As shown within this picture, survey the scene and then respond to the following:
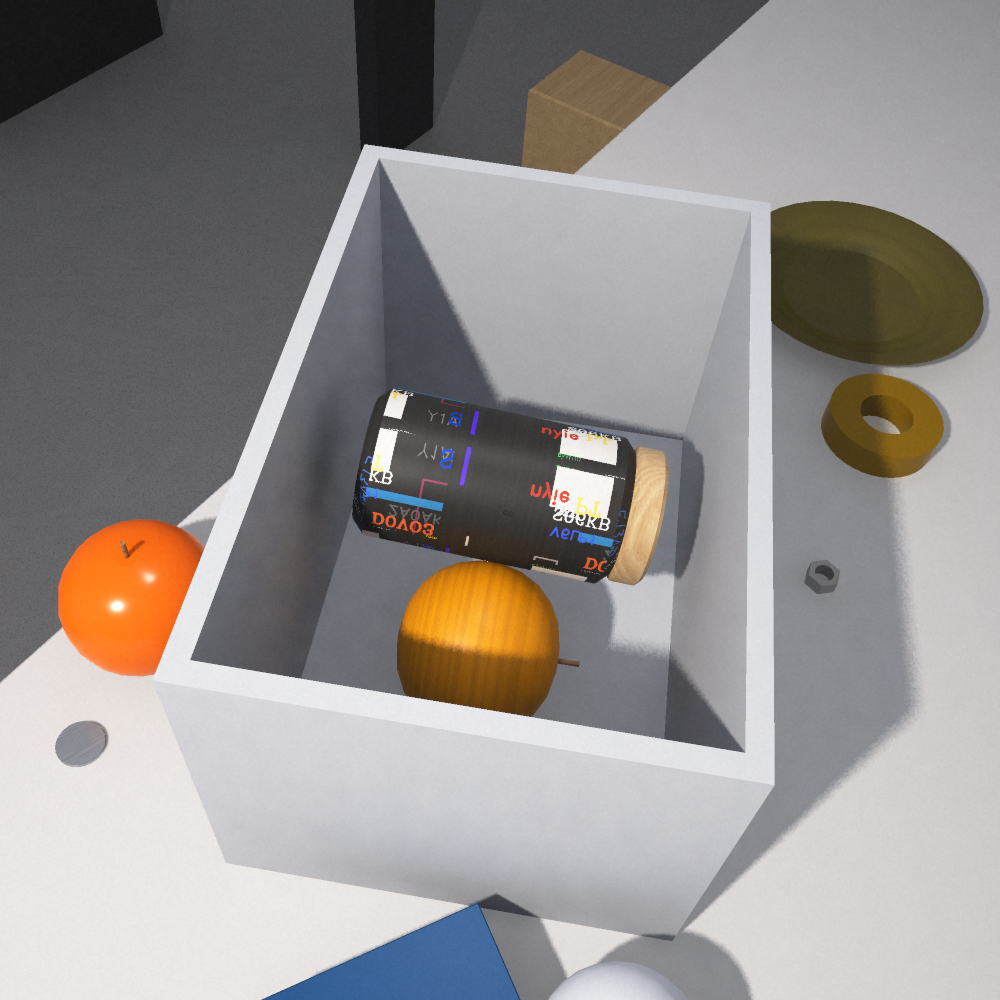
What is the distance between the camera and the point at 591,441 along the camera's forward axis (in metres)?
0.483

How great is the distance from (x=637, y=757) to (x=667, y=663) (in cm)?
21.7

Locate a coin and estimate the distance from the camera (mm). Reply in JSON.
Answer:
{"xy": [80, 744], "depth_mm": 506}

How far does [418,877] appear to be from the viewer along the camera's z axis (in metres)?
0.455

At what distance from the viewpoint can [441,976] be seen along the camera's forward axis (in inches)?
16.54

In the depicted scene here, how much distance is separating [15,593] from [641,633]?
120.3 centimetres

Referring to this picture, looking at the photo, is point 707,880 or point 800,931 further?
point 800,931

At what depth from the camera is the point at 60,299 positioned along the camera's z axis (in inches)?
73.39

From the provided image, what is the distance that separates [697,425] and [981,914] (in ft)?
0.895

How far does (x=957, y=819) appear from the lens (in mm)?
513

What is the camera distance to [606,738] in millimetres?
342

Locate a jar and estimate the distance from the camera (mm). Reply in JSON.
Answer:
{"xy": [509, 488], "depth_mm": 467}

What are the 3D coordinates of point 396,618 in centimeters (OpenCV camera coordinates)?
(-5.4, 6.2, 55.8)

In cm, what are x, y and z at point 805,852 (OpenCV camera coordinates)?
(14.2, 16.3, 49.8)

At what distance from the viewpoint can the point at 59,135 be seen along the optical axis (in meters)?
2.150

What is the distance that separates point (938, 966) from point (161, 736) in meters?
0.368

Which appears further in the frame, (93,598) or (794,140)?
(794,140)

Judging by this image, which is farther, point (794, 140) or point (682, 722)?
point (794, 140)

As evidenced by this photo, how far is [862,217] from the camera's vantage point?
0.771 metres
